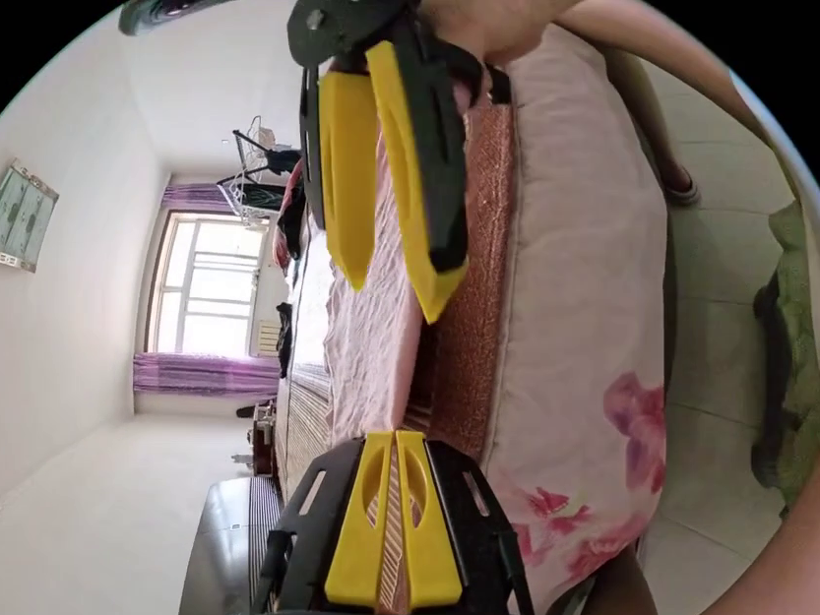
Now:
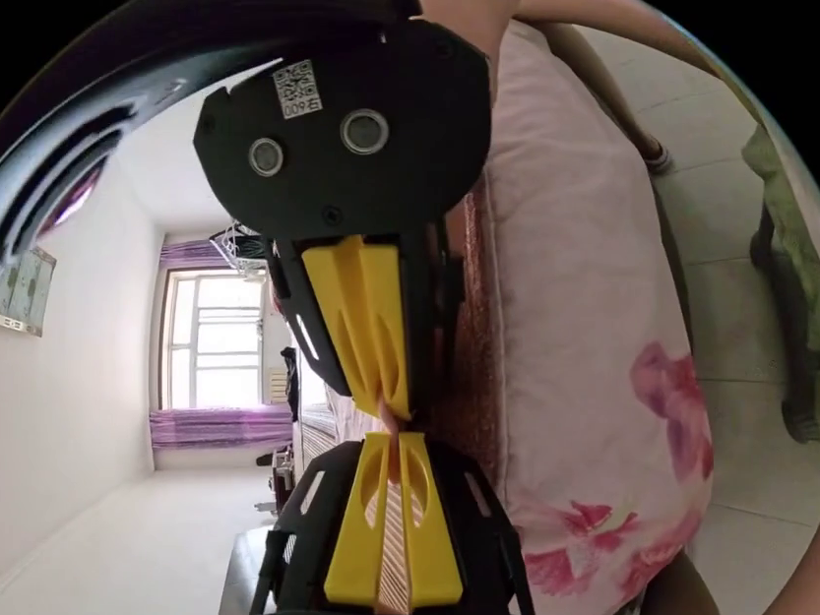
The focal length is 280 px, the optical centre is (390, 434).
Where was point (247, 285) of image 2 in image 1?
[248, 234]
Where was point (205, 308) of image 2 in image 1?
[202, 252]
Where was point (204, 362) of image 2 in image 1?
[194, 307]
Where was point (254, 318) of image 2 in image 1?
[251, 267]
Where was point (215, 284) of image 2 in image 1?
[215, 229]
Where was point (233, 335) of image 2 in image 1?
[228, 282]
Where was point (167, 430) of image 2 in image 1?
[150, 373]
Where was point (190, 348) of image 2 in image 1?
[182, 292]
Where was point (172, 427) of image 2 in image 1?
[156, 371]
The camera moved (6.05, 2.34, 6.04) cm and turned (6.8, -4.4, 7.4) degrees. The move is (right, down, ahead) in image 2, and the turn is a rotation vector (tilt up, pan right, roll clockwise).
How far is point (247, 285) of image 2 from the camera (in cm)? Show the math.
In image 1: (248, 234)
Lens distortion: too large to triangulate
Depth by eye ≈ 597.9 cm
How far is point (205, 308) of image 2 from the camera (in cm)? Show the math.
In image 1: (202, 252)
Lens distortion: too large to triangulate
Depth by eye ≈ 558.2 cm
